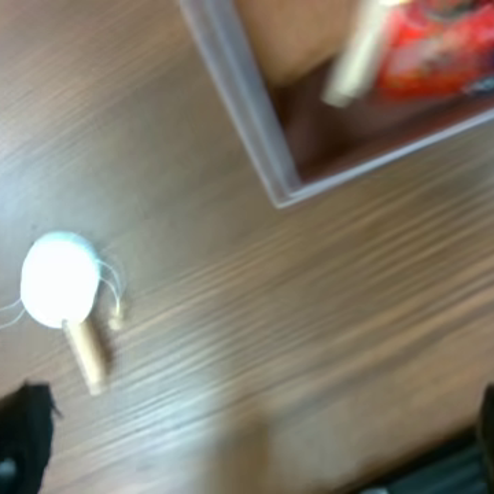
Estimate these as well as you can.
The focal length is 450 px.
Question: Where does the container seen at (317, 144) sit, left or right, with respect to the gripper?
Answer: Should be right.

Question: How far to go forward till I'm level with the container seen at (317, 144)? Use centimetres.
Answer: Approx. 21.6 centimetres.

